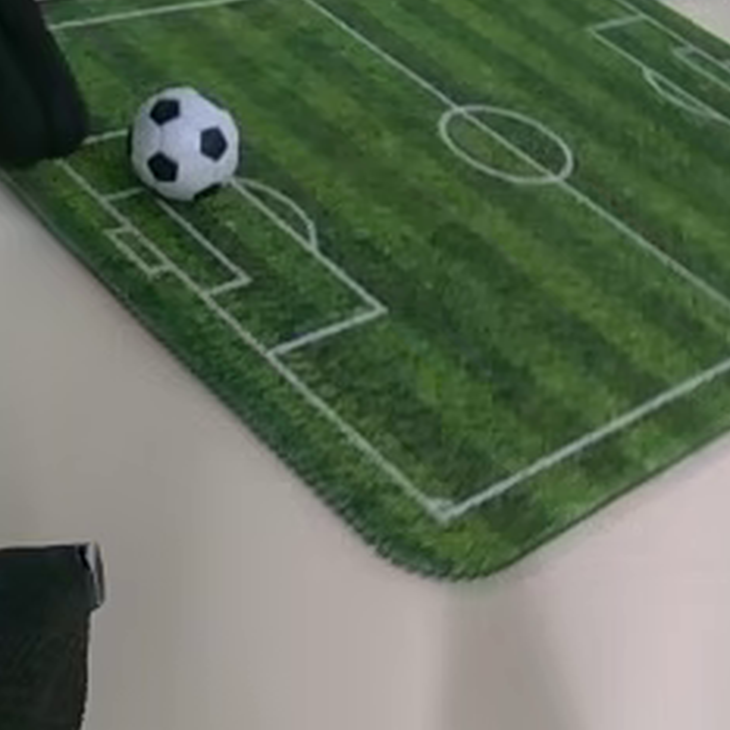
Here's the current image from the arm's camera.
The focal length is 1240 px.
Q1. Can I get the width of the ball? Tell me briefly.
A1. Approximately 0.022 m.

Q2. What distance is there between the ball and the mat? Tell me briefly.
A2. Just about 0.091 m.

